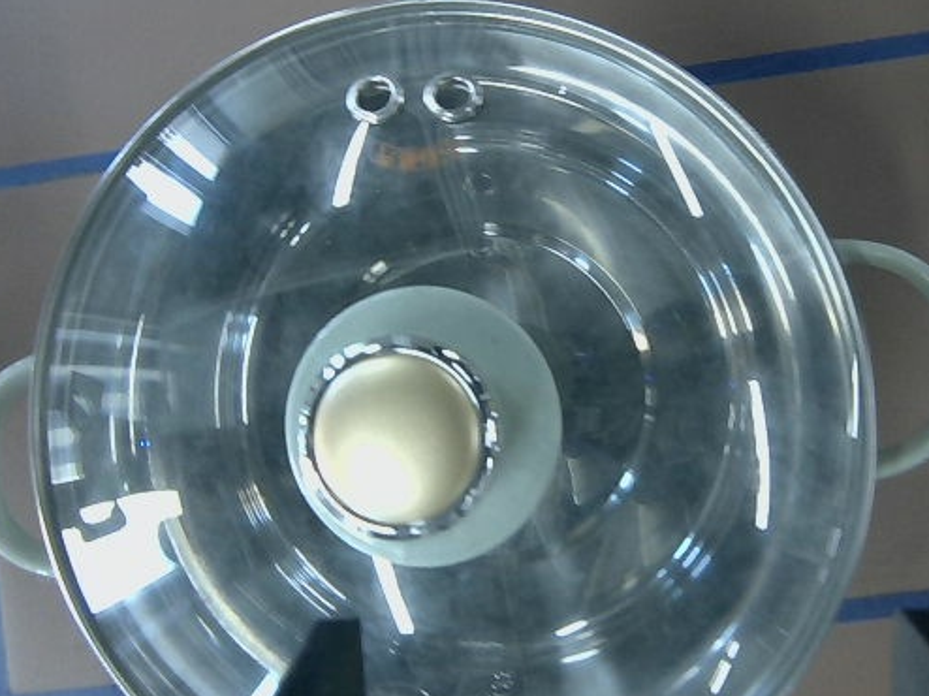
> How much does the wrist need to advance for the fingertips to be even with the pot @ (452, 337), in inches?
2.3 inches
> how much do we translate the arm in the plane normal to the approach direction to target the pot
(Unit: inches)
Left 1.5 inches / up 1.9 inches
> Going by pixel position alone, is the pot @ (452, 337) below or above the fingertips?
Above
